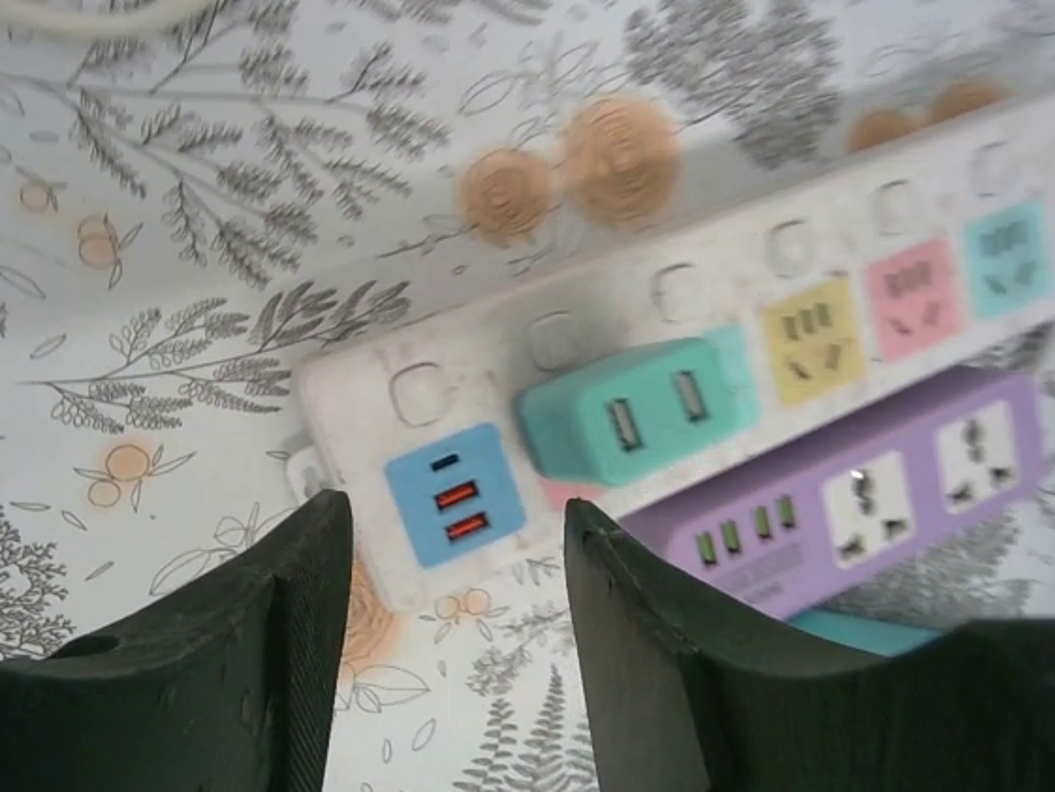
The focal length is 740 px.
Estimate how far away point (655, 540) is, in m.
0.238
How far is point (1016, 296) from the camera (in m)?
0.256
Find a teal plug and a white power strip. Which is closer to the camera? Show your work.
Teal plug: pixel (630, 414), depth: about 16.9 cm
White power strip: pixel (905, 260), depth: about 24.1 cm
Compare the depths: 16.9 < 24.1
Answer: teal plug
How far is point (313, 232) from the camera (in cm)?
21.8
